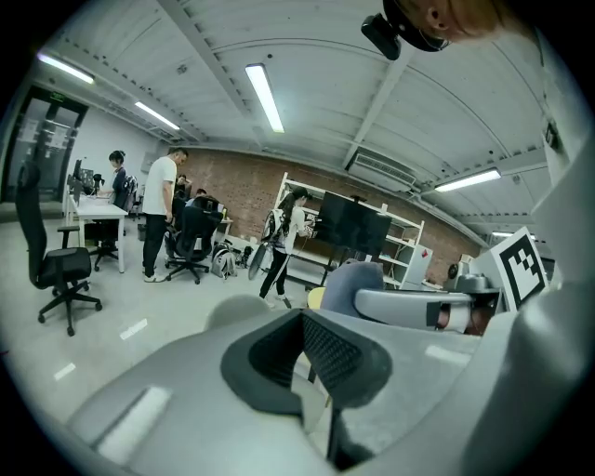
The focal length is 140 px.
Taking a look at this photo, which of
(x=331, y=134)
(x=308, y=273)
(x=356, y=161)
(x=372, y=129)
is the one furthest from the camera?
(x=308, y=273)

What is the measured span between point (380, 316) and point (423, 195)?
411.0cm

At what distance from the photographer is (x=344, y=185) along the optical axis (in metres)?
3.001

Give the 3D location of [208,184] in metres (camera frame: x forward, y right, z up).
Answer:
(3.236, -2.410, 1.490)

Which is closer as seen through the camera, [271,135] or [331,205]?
[331,205]

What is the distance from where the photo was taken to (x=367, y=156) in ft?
7.053

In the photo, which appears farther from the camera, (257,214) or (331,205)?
(257,214)

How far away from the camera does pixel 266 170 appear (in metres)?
3.110

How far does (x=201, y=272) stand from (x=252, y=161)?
277.6 cm

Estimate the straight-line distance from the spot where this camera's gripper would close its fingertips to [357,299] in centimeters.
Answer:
5.4

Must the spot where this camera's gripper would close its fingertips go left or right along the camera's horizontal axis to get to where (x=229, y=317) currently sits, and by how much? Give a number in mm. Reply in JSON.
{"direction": "left", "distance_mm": 271}

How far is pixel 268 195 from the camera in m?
3.156

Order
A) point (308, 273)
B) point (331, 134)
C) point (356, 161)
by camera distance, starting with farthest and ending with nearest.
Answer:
point (308, 273) → point (356, 161) → point (331, 134)

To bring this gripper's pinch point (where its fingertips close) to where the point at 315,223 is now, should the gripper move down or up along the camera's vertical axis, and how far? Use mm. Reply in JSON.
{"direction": "up", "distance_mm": 306}

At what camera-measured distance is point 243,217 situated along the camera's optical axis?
3249 millimetres

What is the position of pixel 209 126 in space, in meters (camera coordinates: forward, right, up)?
(2.544, -2.194, 2.789)

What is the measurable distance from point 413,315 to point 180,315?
1668 mm

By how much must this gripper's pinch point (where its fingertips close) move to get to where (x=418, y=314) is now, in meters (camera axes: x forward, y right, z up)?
(-0.018, 0.096, -0.012)

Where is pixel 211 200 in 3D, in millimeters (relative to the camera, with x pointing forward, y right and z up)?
(1432, -1005, 459)

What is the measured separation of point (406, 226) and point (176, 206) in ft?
14.951

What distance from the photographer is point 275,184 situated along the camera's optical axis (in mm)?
3119

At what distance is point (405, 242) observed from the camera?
2411 millimetres

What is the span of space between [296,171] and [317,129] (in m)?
1.125

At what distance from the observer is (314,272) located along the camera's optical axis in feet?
9.982

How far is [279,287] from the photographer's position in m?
1.805

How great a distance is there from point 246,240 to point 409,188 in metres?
3.826

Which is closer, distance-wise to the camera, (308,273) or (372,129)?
(372,129)
